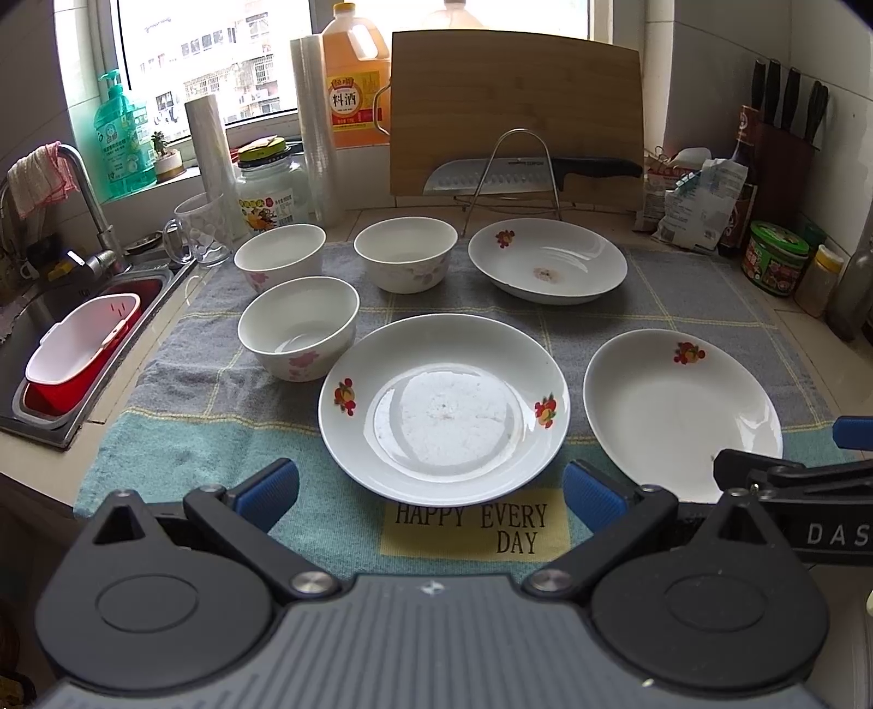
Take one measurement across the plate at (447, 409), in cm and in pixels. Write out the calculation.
Physical size ≈ 17.6 cm
Edge pixels: (318, 410), (569, 410)
Apparent size = 569 - 318 = 251 px
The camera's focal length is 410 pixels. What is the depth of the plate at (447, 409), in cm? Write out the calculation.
Distance = focal length · physical size / apparent size = 410 · 17.6 / 251 = 28.7 cm
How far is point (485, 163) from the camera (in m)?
0.475
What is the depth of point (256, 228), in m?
0.534
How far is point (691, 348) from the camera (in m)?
0.315
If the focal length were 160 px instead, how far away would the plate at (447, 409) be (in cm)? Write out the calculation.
Distance = focal length · physical size / apparent size = 160 · 17.6 / 251 = 11.2 cm
